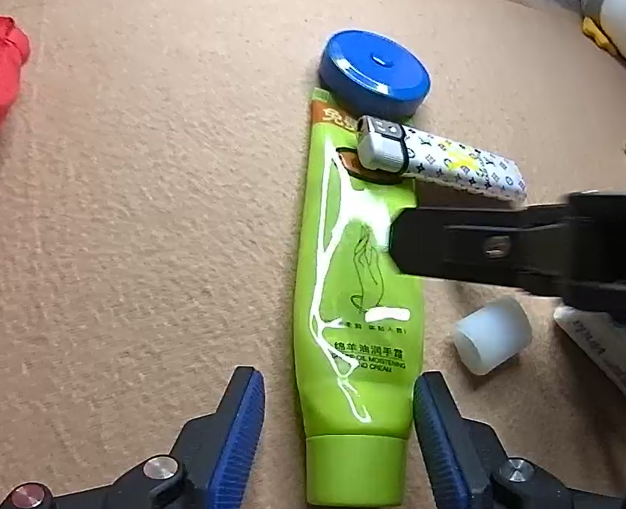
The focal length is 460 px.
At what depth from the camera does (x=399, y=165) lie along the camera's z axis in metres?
0.161

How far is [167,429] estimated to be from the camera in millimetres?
123

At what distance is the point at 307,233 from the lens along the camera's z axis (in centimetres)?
15.1

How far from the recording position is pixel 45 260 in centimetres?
13.1

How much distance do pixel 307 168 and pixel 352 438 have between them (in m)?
0.101

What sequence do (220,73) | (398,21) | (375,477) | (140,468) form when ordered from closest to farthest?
(140,468)
(375,477)
(220,73)
(398,21)

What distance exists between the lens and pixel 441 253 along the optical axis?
0.113 m

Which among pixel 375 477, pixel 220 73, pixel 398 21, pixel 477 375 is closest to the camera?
pixel 375 477

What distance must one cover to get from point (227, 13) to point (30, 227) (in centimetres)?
13.5

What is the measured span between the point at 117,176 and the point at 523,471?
5.87 inches

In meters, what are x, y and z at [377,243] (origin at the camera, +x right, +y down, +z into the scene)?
(0.021, -0.004, 0.151)

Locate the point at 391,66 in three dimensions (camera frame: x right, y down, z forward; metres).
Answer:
(0.034, -0.084, 0.190)

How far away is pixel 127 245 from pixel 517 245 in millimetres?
116

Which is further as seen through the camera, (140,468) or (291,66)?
(291,66)

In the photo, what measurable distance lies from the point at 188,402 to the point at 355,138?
0.114 meters

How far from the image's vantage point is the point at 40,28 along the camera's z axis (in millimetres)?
166

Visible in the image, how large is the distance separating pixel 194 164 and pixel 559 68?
0.258 meters

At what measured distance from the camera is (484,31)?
0.832 ft

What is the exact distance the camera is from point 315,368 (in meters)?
0.125

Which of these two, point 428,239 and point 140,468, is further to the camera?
point 428,239

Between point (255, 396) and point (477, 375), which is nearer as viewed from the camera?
point (255, 396)

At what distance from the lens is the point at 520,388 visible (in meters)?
0.159

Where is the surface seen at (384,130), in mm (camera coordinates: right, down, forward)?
(26, -45, 162)
